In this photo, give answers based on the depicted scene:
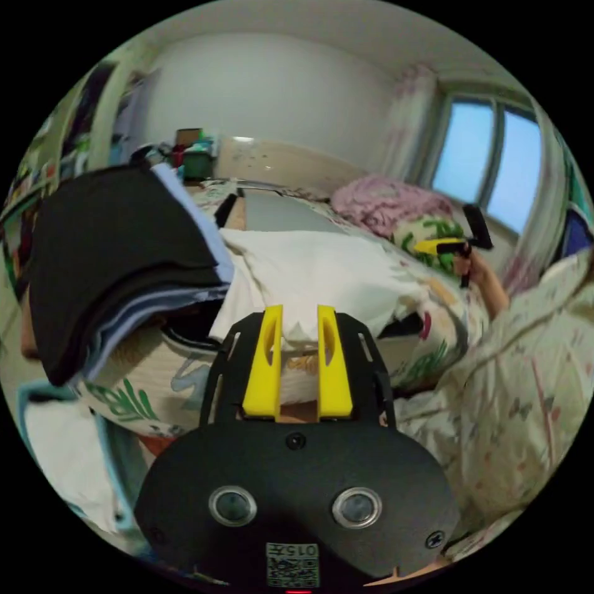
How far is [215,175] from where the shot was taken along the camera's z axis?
2116mm

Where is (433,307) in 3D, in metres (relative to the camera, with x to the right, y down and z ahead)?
(0.487, 0.035, 0.513)

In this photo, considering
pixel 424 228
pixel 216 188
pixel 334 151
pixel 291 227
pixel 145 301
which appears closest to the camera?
pixel 145 301

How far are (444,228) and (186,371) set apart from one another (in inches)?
63.68

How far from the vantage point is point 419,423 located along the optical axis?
0.853 ft

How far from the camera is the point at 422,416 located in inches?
10.69

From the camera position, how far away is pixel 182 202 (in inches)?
9.29

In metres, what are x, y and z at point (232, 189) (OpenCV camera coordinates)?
(-0.716, -1.200, 1.685)

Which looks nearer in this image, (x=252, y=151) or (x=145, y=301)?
(x=145, y=301)

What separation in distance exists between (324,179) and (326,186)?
12.4 cm

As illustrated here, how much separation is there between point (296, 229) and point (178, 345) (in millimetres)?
653

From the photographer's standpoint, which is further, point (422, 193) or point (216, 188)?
point (216, 188)

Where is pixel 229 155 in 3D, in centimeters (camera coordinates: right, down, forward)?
(-100.1, -211.0, 200.8)

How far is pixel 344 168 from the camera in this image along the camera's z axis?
2.46m

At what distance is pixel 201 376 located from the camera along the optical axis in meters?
0.23

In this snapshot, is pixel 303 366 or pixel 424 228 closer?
pixel 303 366

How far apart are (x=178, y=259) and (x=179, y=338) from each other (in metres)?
0.11

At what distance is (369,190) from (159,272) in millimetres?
1972

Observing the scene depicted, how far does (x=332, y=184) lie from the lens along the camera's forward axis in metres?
2.57

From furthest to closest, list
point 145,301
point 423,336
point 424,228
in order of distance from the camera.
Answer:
point 424,228
point 423,336
point 145,301

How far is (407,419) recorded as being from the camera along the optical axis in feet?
1.00

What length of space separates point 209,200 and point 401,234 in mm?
1406

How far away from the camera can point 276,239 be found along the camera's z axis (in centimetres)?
53.4
